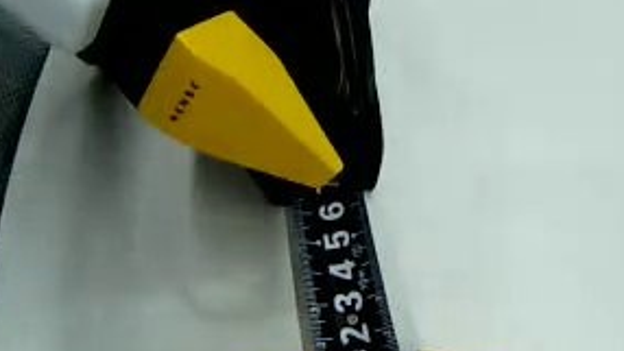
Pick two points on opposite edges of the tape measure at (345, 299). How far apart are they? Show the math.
Real size ~ 2.4 cm
Opposite edges: (302, 310), (385, 290)
Size in the image = sqrt((385 - 302)**2 + (310 - 290)**2) = 85 px
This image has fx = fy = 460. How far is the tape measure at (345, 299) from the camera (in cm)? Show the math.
Distance = focal length * real size / size in the image = 460 * 2.4 / 85 = 13.0 cm
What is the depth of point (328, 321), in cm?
11.8
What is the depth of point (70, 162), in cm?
17.7
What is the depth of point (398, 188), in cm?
15.8
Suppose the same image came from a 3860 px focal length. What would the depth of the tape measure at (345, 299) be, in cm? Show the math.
Distance = focal length * real size / size in the image = 3860 * 2.4 / 85 = 109.0 cm
